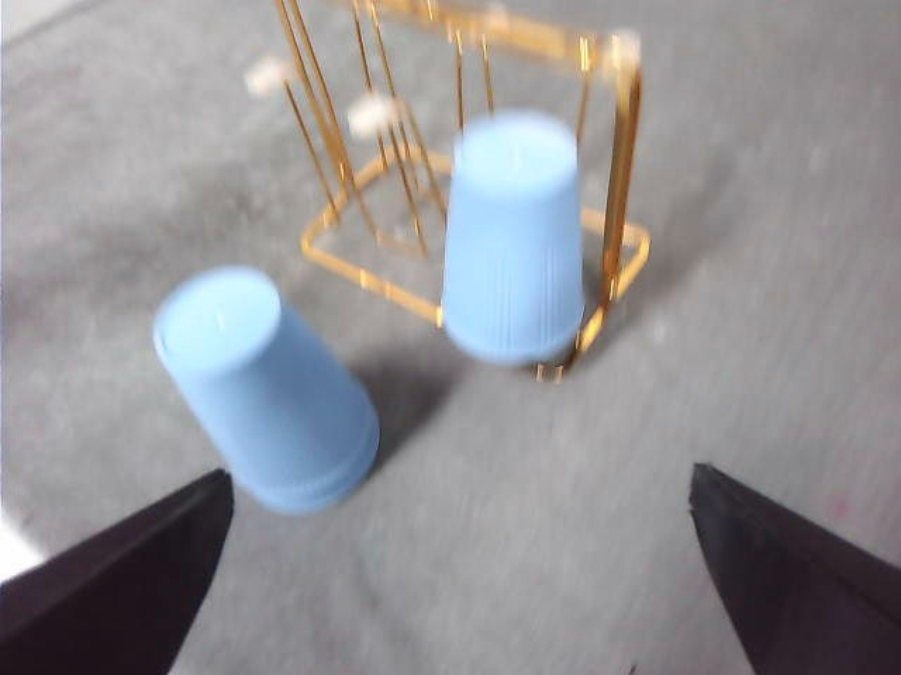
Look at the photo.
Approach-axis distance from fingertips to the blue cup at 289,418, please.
About 15.8 cm.
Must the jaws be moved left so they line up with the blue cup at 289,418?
Yes.
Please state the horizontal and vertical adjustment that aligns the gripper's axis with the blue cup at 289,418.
8.1 cm to the left / 7.1 cm down.
